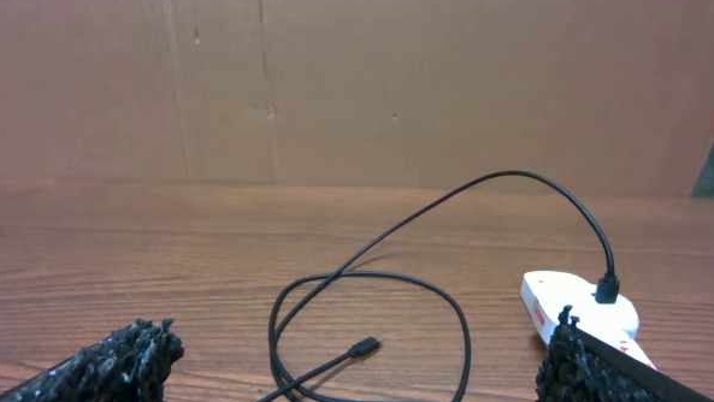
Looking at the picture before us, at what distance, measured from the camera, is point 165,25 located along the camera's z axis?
56.0 centimetres

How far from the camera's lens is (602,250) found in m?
0.47

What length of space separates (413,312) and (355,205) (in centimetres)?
23.6

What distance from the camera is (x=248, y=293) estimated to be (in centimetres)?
39.7

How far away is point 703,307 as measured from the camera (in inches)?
14.80

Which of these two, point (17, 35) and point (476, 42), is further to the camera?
point (17, 35)

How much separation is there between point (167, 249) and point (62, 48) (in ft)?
1.24

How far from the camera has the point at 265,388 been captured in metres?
0.30

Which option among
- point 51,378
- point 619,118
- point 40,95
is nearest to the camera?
point 51,378

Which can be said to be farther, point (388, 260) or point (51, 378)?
point (388, 260)

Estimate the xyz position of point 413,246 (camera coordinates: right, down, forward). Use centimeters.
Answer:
(6.9, 5.5, 47.5)

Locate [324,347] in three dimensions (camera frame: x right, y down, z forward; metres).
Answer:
(-0.028, 0.124, 0.333)

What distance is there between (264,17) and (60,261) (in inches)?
15.78

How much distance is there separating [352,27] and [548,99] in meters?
0.30

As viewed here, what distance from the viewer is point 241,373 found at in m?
0.31

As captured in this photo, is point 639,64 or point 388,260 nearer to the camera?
point 388,260

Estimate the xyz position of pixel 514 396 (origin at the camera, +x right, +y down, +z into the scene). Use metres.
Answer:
(0.118, 0.146, 0.289)

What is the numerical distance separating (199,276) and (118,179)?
1.173 feet

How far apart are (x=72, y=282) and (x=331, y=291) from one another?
0.28 metres

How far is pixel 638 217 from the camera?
0.54 m

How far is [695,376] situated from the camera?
30.4 centimetres

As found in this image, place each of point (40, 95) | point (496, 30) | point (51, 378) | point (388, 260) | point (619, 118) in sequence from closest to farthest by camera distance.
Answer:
point (51, 378)
point (388, 260)
point (496, 30)
point (619, 118)
point (40, 95)

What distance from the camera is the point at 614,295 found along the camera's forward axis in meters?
0.29
